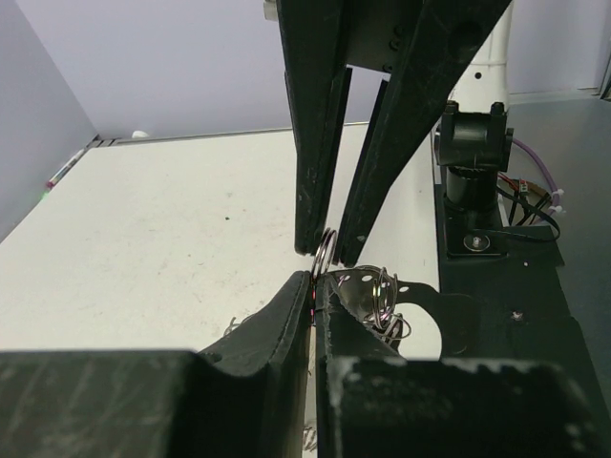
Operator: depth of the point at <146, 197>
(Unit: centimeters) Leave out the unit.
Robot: 71.8
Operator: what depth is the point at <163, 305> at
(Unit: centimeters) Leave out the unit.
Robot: 53.1
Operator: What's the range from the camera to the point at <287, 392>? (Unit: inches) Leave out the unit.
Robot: 2.7
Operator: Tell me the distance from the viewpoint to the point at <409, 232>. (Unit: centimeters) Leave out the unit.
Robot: 53.6
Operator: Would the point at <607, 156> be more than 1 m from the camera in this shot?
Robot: no
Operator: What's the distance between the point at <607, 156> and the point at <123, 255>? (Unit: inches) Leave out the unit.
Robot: 28.1
